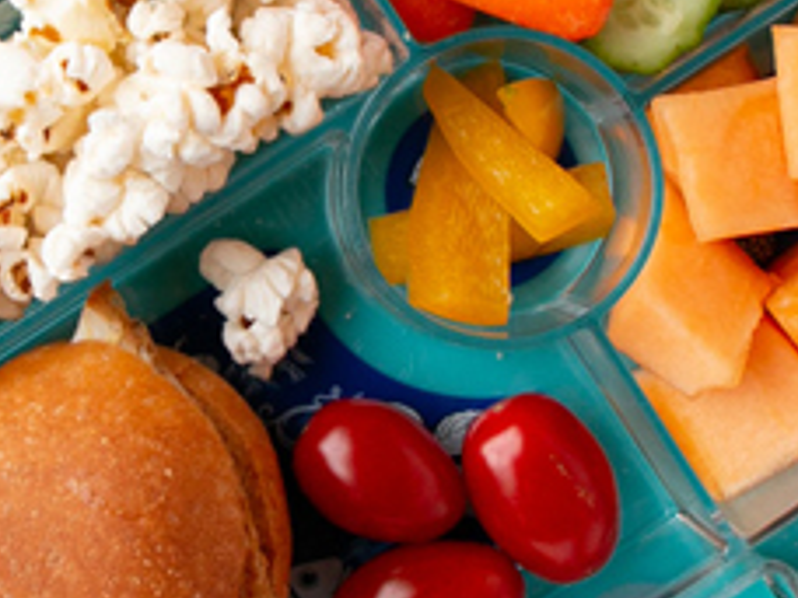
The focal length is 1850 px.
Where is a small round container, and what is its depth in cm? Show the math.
Position in the image: (582, 145)
Opposite edges: (341, 155), (659, 208)
Size in the image = √((659 − 341)² + (208 − 155)²) = 322 px
Actual size ≈ 5.6 cm
Depth = focal length × actual size ÷ size in the image = 1850 × 5.6 ÷ 322 = 32.2 cm
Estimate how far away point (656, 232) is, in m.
0.318
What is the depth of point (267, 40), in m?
0.295
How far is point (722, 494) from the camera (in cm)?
32.5
